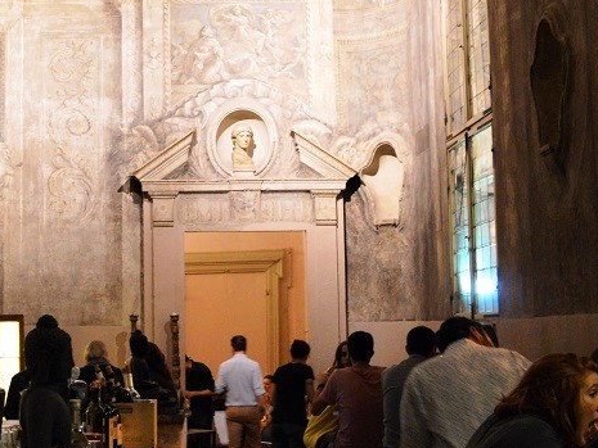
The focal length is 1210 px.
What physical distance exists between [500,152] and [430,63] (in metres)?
3.60

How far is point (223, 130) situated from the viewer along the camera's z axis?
53.4 ft

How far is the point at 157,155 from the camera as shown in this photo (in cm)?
1586

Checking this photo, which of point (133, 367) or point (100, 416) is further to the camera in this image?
point (133, 367)

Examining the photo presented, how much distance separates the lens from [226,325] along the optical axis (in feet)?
71.7

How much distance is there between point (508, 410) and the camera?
14.2 ft

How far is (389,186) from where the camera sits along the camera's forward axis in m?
16.3

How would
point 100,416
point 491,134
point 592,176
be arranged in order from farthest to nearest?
point 491,134 → point 592,176 → point 100,416

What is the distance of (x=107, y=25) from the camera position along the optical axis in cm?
1629

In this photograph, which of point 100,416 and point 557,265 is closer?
point 100,416

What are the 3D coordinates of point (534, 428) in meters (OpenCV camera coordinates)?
(0.76, 0.67, 4.14)

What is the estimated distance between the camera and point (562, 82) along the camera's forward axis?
32.2ft

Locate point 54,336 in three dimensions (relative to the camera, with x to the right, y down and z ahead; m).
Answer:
(-0.72, 0.34, 3.51)

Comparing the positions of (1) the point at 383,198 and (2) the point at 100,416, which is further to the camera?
(1) the point at 383,198

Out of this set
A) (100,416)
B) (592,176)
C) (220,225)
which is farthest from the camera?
(220,225)

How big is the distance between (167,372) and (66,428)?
27.5ft

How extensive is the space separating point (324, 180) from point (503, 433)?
474 inches

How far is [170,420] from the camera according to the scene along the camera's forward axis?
31.5 feet

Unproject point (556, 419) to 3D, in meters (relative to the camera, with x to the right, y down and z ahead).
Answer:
(0.86, 0.66, 4.28)

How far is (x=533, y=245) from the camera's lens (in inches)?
419

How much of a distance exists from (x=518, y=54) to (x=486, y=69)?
192cm

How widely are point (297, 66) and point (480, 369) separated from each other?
10.4 m

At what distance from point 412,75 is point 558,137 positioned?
21.1 feet
